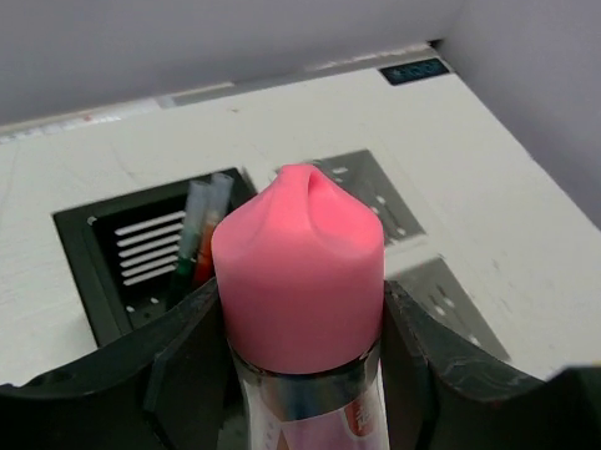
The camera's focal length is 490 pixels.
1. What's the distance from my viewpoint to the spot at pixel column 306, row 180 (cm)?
12.5 cm
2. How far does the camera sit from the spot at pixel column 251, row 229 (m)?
0.118 m
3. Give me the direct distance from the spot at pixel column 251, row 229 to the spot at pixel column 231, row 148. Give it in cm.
38.1 cm
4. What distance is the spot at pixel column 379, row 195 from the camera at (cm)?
34.4 cm
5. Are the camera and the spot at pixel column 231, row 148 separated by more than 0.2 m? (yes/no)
yes
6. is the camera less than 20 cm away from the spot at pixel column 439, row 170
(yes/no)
no
